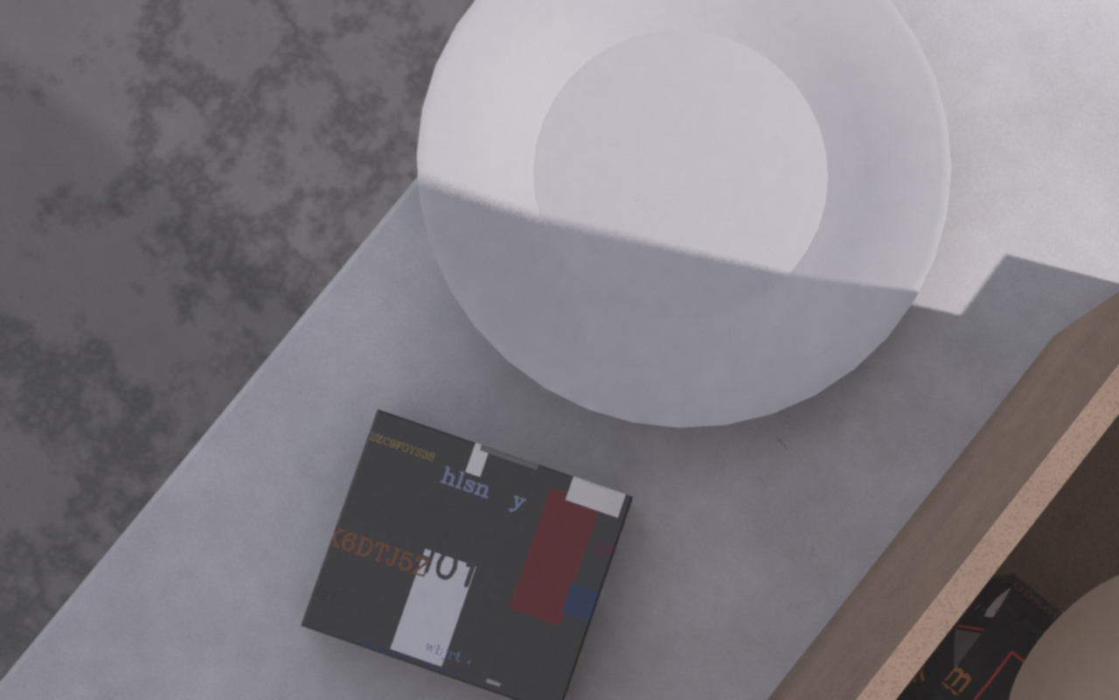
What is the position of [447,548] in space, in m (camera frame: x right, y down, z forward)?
(-0.034, 0.061, 0.792)

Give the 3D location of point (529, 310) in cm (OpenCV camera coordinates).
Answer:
(-1.0, -1.3, 81.6)

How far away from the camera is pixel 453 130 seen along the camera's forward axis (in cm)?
81.9

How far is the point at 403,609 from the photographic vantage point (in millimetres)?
789

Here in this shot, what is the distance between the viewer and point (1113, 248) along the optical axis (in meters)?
0.836

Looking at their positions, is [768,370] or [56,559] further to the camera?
[56,559]

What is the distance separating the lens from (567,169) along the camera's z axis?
0.833 m

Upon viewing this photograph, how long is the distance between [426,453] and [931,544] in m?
0.172

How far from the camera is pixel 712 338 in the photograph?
82.3cm

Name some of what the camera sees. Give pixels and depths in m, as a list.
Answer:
- box [467,561]: 0.791 m

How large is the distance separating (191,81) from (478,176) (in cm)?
81.3

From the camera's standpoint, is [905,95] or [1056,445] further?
[905,95]

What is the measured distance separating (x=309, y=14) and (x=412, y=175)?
0.395 ft

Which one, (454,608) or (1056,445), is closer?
(1056,445)

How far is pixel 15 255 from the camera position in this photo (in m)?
1.586

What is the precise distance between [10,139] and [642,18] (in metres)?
0.842

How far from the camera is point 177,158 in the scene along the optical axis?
5.234ft

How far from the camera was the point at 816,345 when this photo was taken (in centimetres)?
81.4
